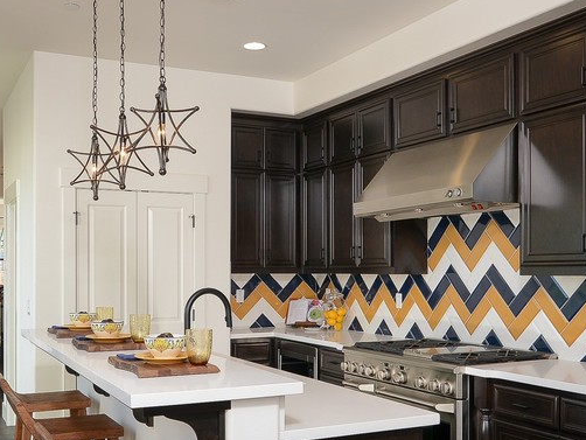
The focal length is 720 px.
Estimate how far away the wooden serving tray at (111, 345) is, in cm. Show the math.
Edges: (72, 343), (142, 345)
True size ≈ 29.5 cm
Apparent size = √((142 - 72)² + (345 - 343)²) = 70 px
Distance = focal length · true size / apparent size = 720 · 29.5 / 70 = 303.4 cm
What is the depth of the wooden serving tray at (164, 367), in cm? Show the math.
Edges: (109, 362), (218, 373)
True size ≈ 34.5 cm
Apparent size = √((218 - 109)² + (373 - 362)²) = 110 px
Distance = focal length · true size / apparent size = 720 · 34.5 / 110 = 225.8 cm
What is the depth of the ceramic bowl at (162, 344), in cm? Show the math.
Edges: (144, 345), (184, 345)
True size ≈ 13.4 cm
Apparent size = 184 - 144 = 40 px
Distance = focal length · true size / apparent size = 720 · 13.4 / 40 = 241.2 cm
